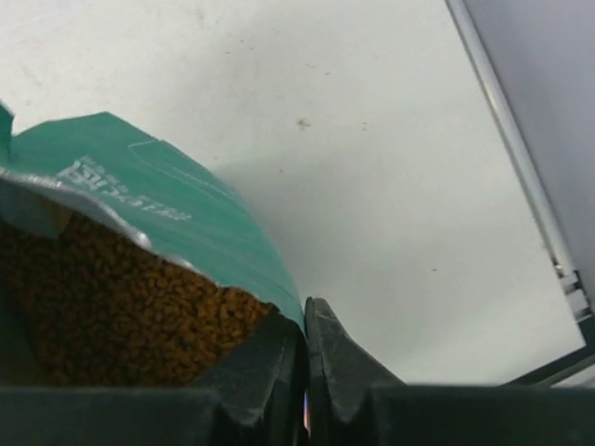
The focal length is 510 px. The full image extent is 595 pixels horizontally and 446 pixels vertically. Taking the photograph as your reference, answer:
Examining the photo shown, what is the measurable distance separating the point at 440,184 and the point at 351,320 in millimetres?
160

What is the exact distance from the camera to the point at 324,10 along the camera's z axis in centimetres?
49.8

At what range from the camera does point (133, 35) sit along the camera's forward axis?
1.594 ft

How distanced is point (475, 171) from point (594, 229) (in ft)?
0.438

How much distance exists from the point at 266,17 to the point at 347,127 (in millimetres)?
132

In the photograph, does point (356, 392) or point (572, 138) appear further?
point (572, 138)

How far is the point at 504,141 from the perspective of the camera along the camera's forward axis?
0.509m

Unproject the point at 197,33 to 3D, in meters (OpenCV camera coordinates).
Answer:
(-0.095, -0.181, 0.490)

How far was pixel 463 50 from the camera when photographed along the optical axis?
506 mm

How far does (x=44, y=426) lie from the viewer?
0.103 feet

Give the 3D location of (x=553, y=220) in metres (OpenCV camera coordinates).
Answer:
(0.267, -0.003, 0.516)

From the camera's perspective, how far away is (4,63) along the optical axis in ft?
1.565

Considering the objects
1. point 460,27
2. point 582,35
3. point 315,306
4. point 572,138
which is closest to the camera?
point 315,306

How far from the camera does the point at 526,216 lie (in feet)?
1.645

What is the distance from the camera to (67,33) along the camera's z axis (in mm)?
482

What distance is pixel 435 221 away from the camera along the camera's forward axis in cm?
49.5

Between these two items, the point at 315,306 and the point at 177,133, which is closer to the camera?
the point at 315,306

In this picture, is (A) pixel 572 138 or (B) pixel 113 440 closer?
(B) pixel 113 440

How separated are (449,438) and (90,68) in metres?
0.520

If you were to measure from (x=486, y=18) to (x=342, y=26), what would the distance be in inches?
6.01

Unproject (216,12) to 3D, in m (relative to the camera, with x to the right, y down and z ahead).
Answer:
(-0.077, -0.202, 0.492)

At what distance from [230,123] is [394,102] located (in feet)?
0.529

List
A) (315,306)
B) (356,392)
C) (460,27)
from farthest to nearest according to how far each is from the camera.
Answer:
1. (460,27)
2. (315,306)
3. (356,392)
